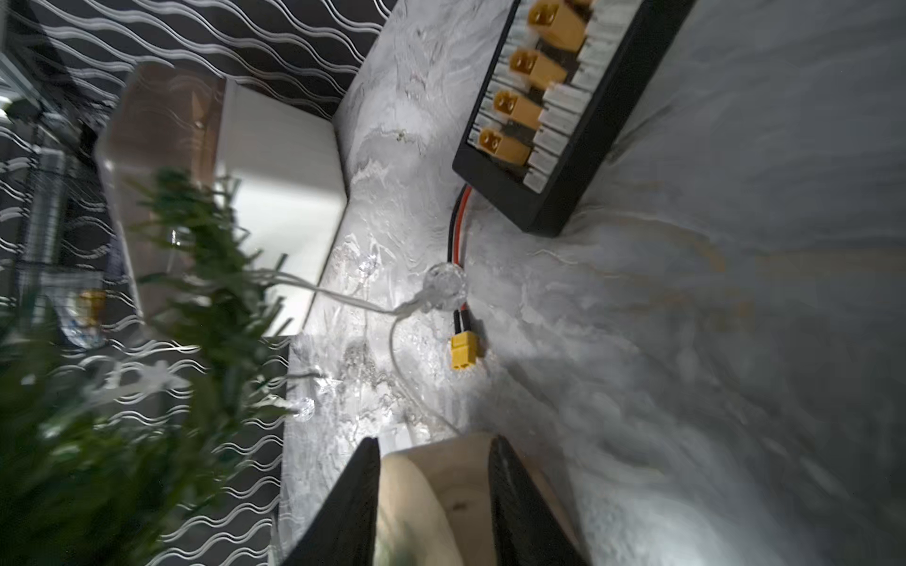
Estimate the yellow plug's position minus the fingertip point, component-wise along the camera axes x right, y up, z backward, in metres.
(0.012, 0.015, -0.070)
